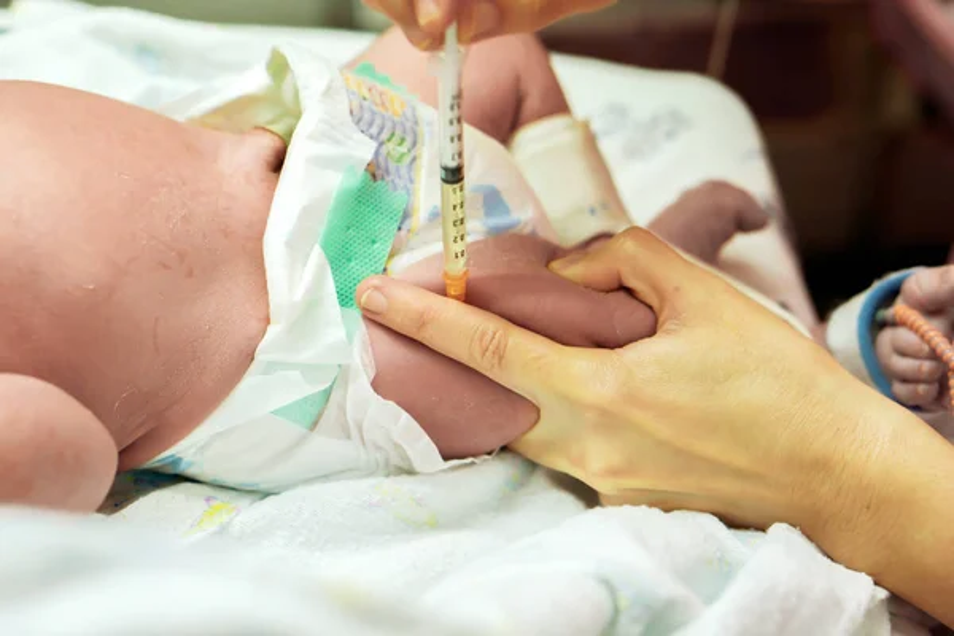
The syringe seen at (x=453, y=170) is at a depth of 447 mm.
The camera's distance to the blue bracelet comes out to 537 mm.
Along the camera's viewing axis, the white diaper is 460 mm out.
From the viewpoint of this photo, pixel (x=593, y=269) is 495 mm away.
